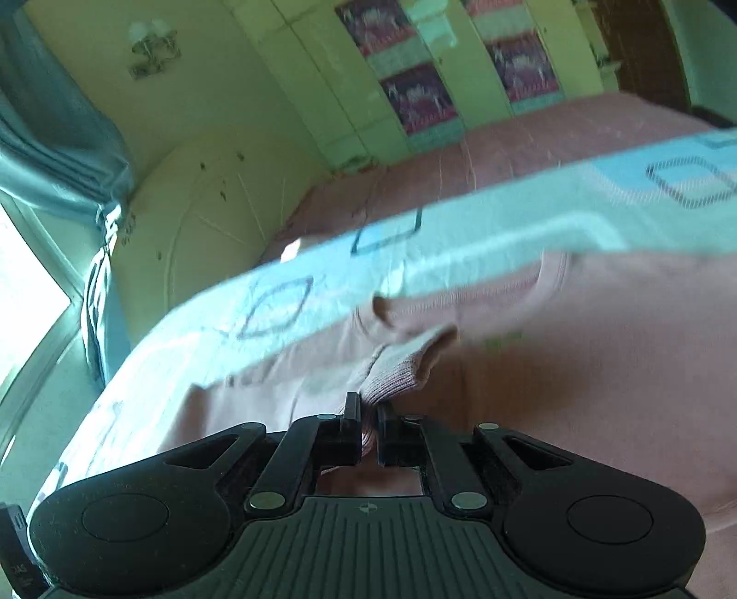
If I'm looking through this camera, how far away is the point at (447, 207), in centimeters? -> About 45 centimeters.
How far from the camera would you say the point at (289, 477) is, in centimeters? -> About 7 centimeters.
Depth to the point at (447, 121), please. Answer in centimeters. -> About 201 centimeters.
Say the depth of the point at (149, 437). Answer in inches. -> About 15 inches.
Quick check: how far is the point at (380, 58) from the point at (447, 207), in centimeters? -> About 204 centimeters.
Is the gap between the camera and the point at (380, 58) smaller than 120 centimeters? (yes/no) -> No.
